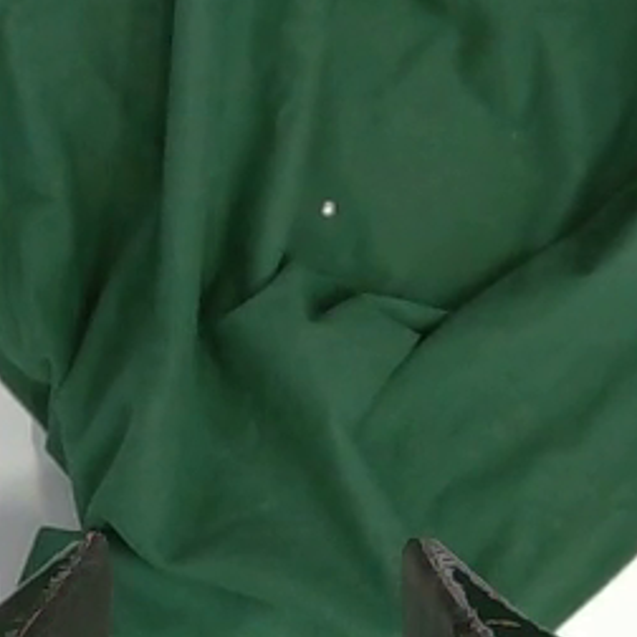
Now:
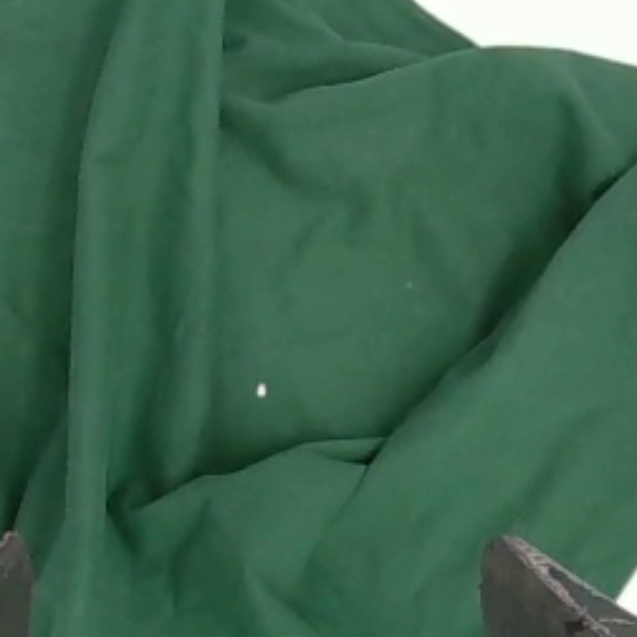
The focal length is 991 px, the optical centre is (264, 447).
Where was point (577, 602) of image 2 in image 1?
on the gripper
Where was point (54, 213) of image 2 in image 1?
out of view
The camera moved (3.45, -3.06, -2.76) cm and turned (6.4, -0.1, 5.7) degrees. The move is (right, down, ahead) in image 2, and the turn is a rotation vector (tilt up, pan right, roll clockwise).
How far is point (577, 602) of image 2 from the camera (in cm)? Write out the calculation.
In image 1: it moves with the camera, so can't triangulate
Depth by eye ≈ 11.7 cm
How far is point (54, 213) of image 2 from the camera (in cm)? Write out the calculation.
In image 1: out of view, so can't triangulate
Depth by eye ≈ 40.6 cm
